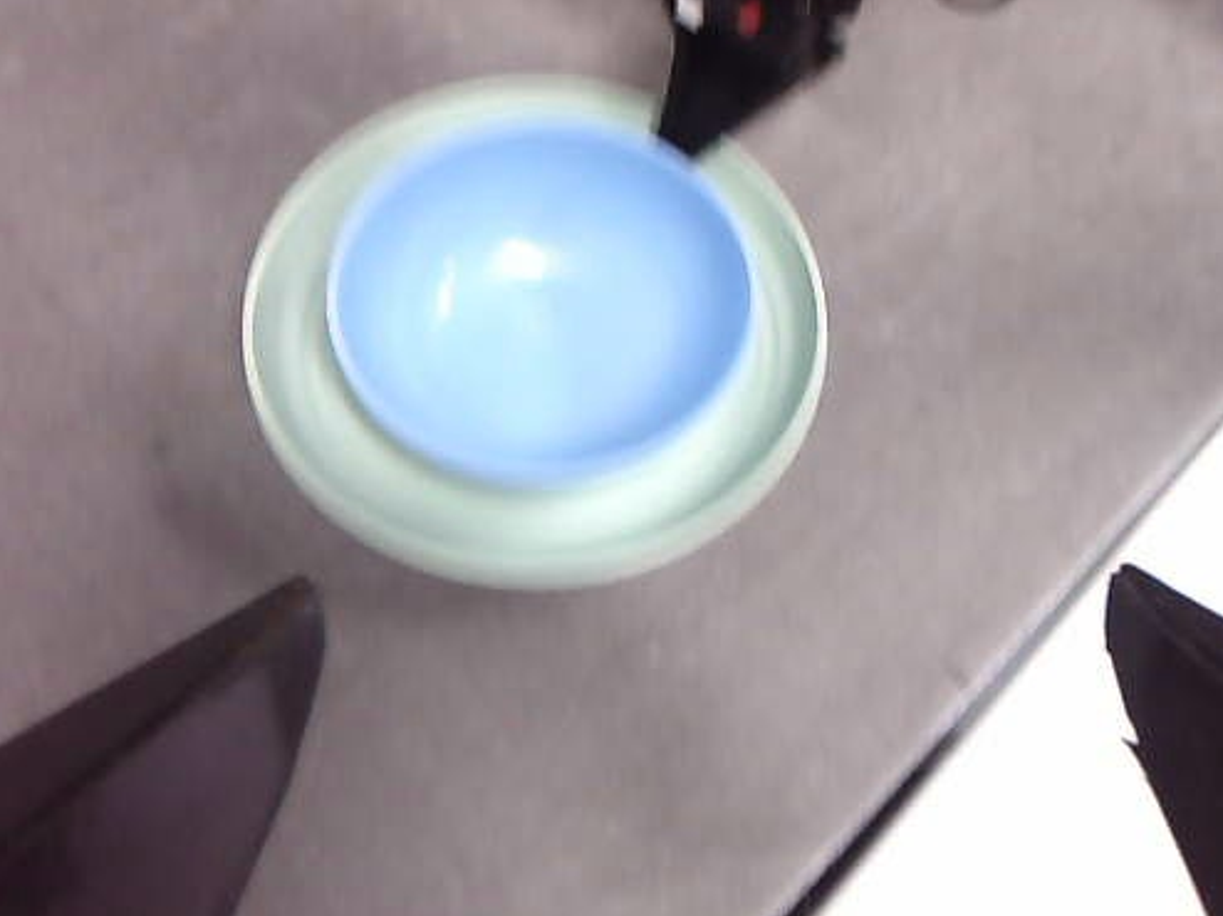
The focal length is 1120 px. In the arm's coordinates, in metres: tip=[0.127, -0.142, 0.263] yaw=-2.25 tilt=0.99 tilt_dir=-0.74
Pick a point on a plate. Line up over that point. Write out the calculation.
Plate: at (357, 483)
Where the gripper would land: below the picture
Error right in the picture ≈ -0.101 m
Error up in the picture ≈ 0.129 m
Picture right, in the arm's axes = (cos(yaw), sin(yaw)) = (cos(-2.25), sin(-2.25)) = (-0.628, -0.778)
Picture up, in the arm's axes = (-sin(yaw), cos(yaw)) = (0.778, -0.628)
Move = error right * picture right + error up * picture up = -0.101 * (-0.628, -0.778) + 0.129 * (0.778, -0.628) = (0.164, -0.002) m
Goal = tip + move = (0.127, -0.142) + (0.164, -0.002) = (0.291, -0.144) m
Length of the move = sqrt(0.164^2 + (-0.002)^2) = 0.164 m
Lined up before moving (within 0.02 m)? 0.164 >= 0.02, so no
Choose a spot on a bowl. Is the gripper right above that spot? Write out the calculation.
Bowl: at (540, 295)
Where the gripper would land: below the picture
Error right in the picture ≈ -0.049 m
Error up in the picture ≈ 0.214 m
Picture right, in the arm's axes = (cos(yaw), sin(yaw)) = (cos(-2.25), sin(-2.25)) = (-0.628, -0.778)
Picture up, in the arm's axes = (-sin(yaw), cos(yaw)) = (0.778, -0.628)
Move = error right * picture right + error up * picture up = -0.049 * (-0.628, -0.778) + 0.214 * (0.778, -0.628) = (0.197, -0.096) m
Goal = tip + move = (0.127, -0.142) + (0.197, -0.096) = (0.324, -0.238) m
Length of the move = sqrt(0.197^2 + (-0.096)^2) = 0.219 m
Lined up (within 0.02 m)? 0.219 >= 0.02, so no
